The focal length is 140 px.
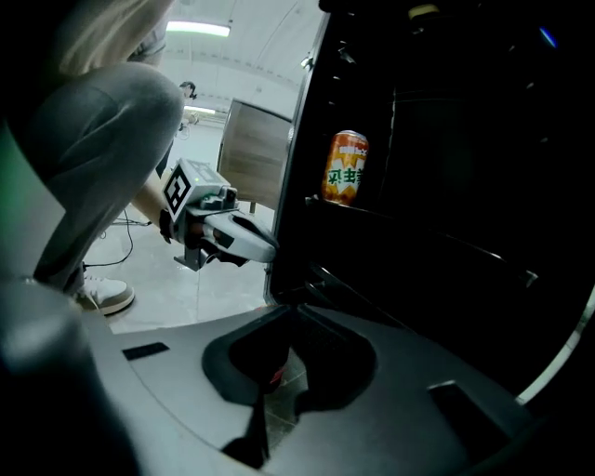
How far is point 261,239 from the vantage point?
180 millimetres

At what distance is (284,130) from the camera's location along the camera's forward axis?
0.72 meters

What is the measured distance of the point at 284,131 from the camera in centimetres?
72.8

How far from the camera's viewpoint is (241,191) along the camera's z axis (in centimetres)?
73.0

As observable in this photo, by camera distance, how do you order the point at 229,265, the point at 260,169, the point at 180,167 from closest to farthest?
1. the point at 180,167
2. the point at 229,265
3. the point at 260,169

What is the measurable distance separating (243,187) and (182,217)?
25.11 inches

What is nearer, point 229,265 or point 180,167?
point 180,167

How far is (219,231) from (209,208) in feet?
0.14

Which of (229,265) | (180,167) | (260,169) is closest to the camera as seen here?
(180,167)

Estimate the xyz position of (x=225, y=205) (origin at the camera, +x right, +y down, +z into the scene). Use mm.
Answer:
(-114, -49, 205)

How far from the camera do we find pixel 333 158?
0.20 m

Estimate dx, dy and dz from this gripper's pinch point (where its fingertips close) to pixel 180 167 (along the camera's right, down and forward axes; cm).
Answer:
(-16.0, -15.2, 4.8)

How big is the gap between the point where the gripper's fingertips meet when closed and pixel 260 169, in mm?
802

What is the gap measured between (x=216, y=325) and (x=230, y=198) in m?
0.19

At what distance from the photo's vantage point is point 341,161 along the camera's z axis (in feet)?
0.63

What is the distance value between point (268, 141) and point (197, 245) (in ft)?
2.51

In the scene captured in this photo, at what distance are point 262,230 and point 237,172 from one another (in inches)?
25.15

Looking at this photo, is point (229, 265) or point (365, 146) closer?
point (365, 146)

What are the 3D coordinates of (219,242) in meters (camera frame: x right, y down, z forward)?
(-0.101, 0.007, 0.169)

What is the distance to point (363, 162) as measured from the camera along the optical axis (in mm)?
190

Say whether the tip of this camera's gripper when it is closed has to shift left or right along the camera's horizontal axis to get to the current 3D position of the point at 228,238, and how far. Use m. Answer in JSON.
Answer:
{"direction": "left", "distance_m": 0.080}

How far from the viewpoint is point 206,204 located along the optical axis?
172 millimetres

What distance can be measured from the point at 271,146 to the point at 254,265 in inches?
26.40

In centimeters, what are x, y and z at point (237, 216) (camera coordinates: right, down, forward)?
(-9.4, -3.3, 20.9)

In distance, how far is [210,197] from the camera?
0.18 metres
